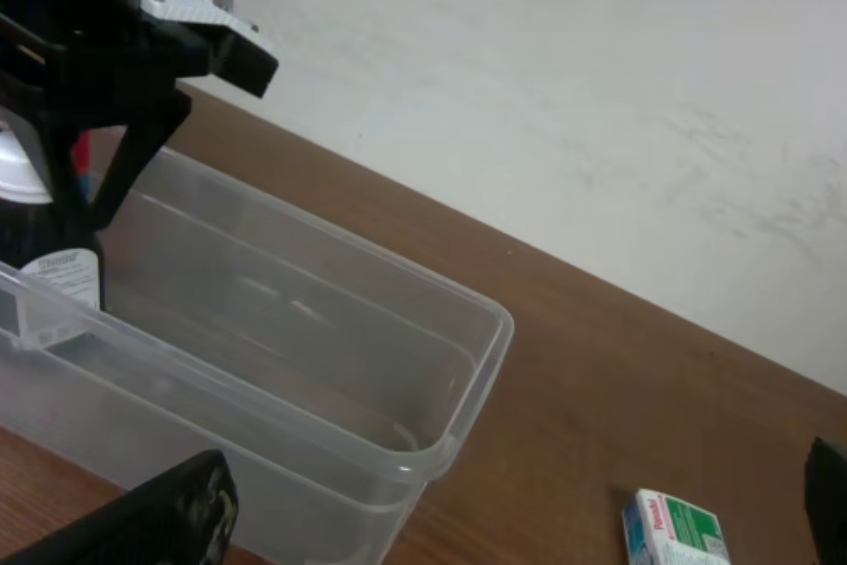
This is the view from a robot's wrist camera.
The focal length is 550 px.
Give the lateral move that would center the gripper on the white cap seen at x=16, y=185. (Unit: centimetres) 19.8 centimetres left
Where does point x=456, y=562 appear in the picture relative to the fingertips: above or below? below
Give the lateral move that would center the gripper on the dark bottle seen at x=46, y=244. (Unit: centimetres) 19.8 centimetres left
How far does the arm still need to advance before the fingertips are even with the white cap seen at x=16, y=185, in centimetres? 14.5 centimetres
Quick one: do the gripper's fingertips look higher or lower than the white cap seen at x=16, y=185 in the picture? lower
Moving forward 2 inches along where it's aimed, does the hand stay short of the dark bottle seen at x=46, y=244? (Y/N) Y
